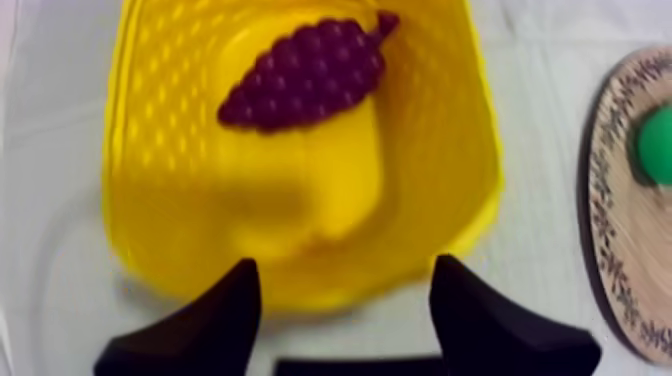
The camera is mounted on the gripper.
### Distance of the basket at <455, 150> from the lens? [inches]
I'd estimate 8 inches.

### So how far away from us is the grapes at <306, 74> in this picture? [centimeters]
23 centimeters.

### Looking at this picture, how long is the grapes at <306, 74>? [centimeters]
About 13 centimeters, I think.

